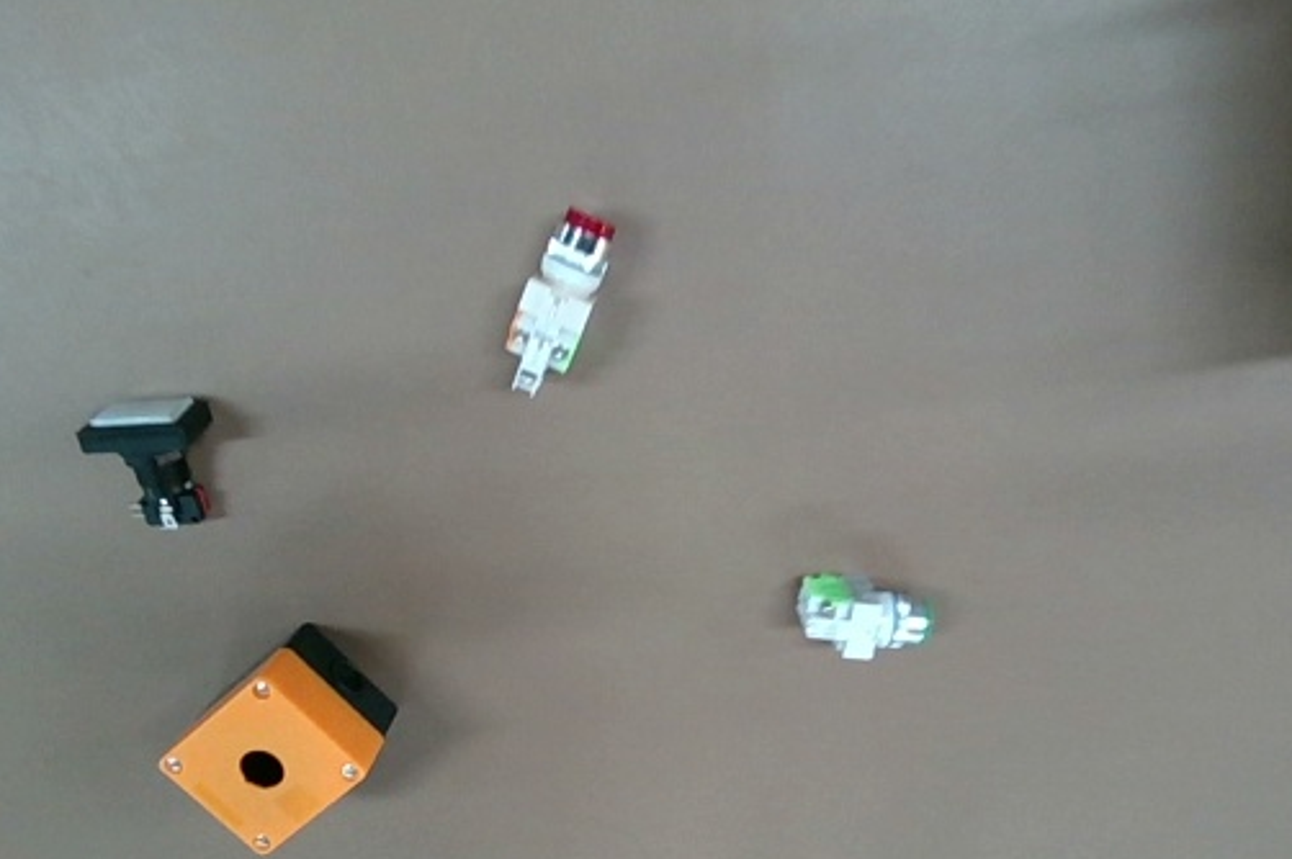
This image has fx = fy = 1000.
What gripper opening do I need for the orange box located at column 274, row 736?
98 millimeters

